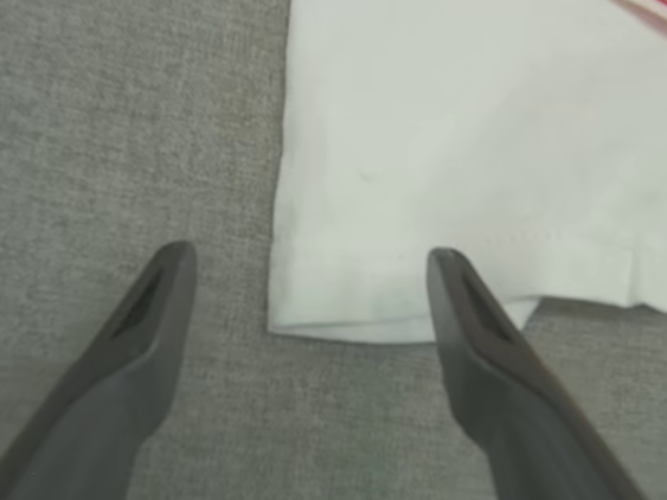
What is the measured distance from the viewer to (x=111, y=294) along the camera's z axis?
0.10 m

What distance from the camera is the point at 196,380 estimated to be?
10.8cm

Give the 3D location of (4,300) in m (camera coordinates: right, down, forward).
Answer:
(-0.058, 0.009, 0.098)

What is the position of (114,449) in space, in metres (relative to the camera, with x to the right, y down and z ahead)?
(-0.028, 0.025, 0.072)

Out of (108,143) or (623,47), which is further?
(623,47)

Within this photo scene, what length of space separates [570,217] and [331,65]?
0.06 meters

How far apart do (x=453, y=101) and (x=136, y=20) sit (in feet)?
0.23

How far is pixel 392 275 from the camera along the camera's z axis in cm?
11.9

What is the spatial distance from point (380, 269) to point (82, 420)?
0.07 meters

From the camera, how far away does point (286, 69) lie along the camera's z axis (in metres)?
0.12

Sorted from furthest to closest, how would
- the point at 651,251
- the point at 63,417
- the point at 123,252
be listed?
the point at 651,251, the point at 123,252, the point at 63,417

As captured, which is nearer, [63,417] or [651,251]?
[63,417]

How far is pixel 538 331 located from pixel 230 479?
0.244 feet

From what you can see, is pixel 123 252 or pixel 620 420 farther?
pixel 620 420

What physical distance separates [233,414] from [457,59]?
9.2 centimetres

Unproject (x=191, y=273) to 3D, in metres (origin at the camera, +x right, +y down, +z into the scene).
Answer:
(-0.025, 0.004, 0.100)

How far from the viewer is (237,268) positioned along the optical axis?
0.11m

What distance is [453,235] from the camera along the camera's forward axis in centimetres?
12.2

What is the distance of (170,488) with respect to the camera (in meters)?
0.10

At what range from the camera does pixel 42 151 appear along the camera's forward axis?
4.07 inches

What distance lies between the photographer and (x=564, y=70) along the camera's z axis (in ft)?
0.46

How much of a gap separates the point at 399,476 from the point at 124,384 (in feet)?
0.22

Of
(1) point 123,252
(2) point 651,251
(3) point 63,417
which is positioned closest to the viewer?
(3) point 63,417
